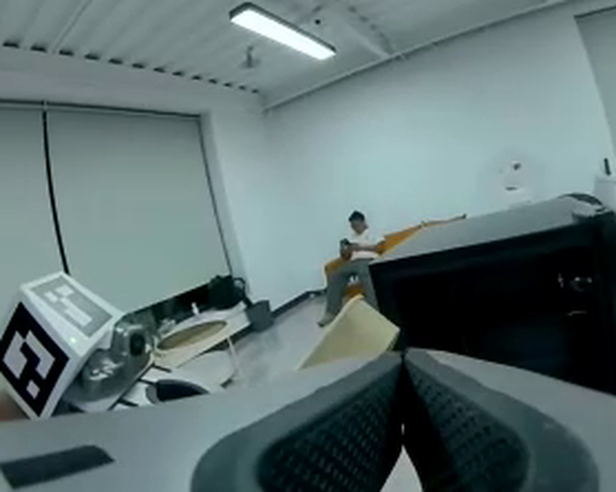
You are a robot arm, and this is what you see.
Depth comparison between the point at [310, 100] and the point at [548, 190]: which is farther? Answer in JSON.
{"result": "point at [310, 100]"}
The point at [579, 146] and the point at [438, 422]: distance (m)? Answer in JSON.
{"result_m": 3.81}
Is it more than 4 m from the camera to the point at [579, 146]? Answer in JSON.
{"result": false}
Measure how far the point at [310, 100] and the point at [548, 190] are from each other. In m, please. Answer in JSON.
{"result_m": 3.16}
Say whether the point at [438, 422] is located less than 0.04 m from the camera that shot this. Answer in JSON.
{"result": false}
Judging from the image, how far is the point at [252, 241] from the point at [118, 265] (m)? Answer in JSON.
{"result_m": 1.54}
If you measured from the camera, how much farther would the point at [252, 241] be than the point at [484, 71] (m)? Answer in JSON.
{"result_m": 1.28}
